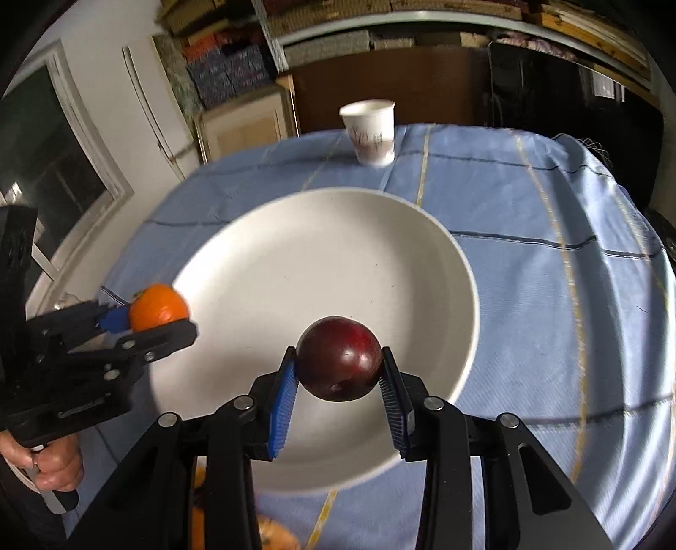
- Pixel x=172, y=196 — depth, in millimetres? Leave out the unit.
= 475
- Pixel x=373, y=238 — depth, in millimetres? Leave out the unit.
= 228
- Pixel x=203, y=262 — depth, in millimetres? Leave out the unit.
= 239
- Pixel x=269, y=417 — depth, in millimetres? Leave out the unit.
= 70
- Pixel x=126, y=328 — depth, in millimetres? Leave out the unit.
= 142
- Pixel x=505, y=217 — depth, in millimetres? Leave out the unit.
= 224
